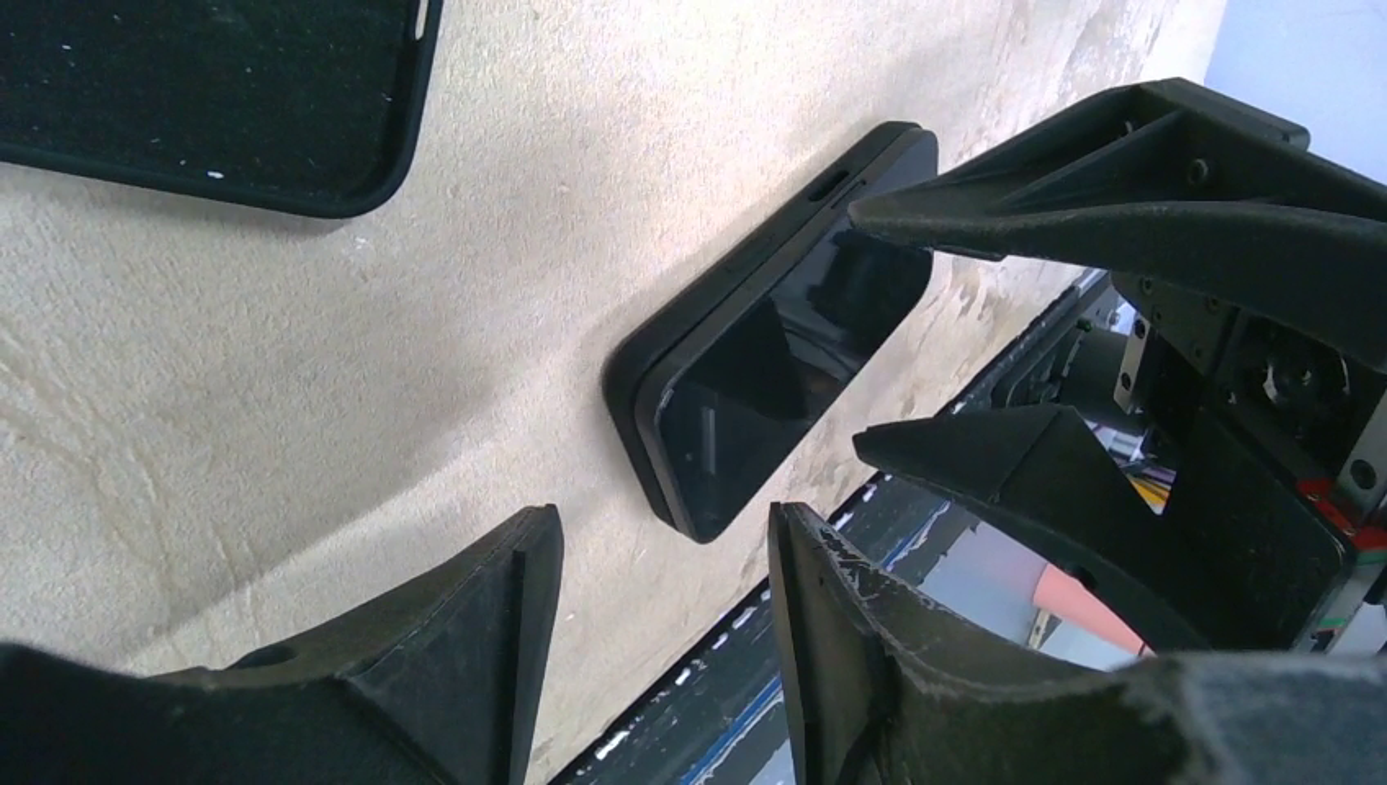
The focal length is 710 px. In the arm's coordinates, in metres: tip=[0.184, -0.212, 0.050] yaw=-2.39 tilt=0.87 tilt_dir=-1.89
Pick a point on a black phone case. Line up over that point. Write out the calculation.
Black phone case: at (242, 102)
Going straight down, the gripper lands at: (539, 440)
Error right in the image ≈ -0.049 m
Error up in the image ≈ 0.082 m
Image right, in the arm's axes = (cos(yaw), sin(yaw)) = (cos(-2.39), sin(-2.39)) = (-0.731, -0.683)
Image up, in the arm's axes = (-sin(yaw), cos(yaw)) = (0.683, -0.731)
Move = error right * image right + error up * image up = -0.049 * (-0.731, -0.683) + 0.082 * (0.683, -0.731) = (0.092, -0.026) m
New position = tip + move = (0.184, -0.212) + (0.092, -0.026) = (0.276, -0.238) m
Length of the move = sqrt(0.092^2 + (-0.026)^2) = 0.096 m
Lined up before moving (within 0.02 m)? 0.096 >= 0.02, so no
